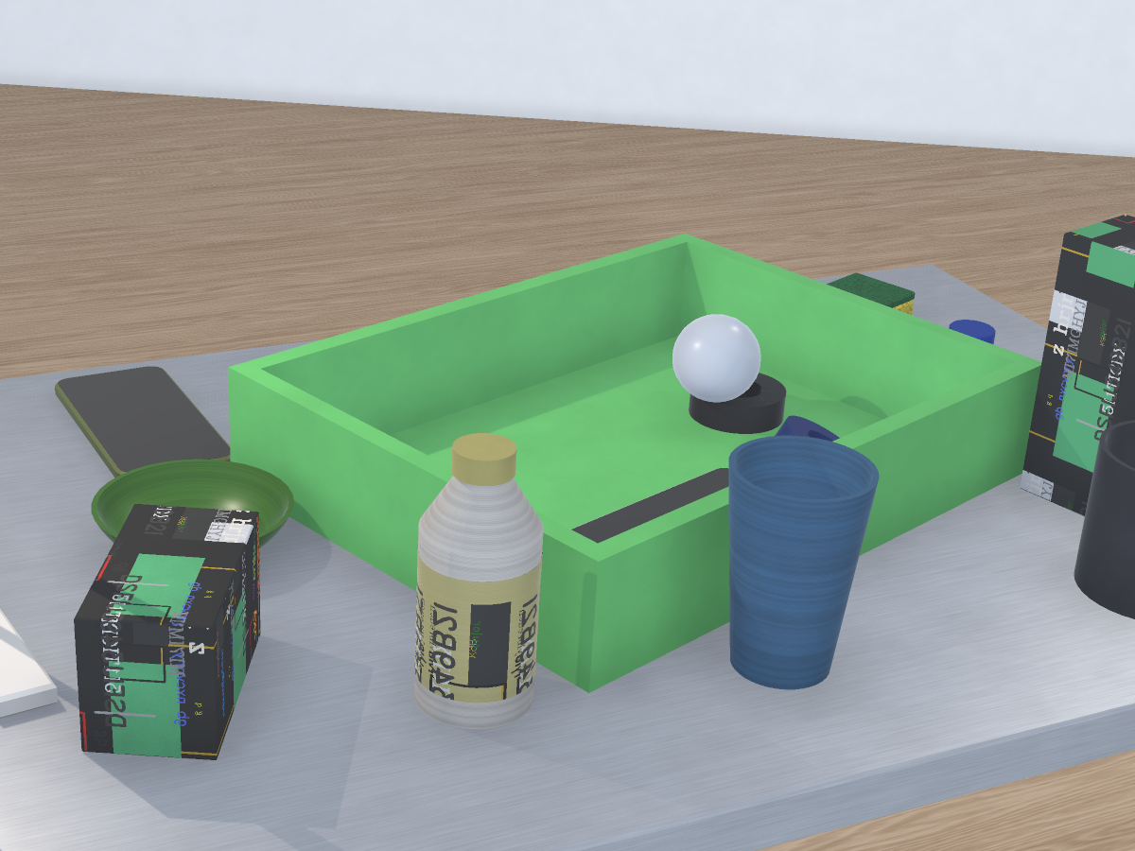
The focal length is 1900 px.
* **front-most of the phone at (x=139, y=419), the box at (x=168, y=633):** the box
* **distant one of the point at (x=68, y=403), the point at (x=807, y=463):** the point at (x=68, y=403)
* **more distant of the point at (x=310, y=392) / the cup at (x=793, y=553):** the point at (x=310, y=392)
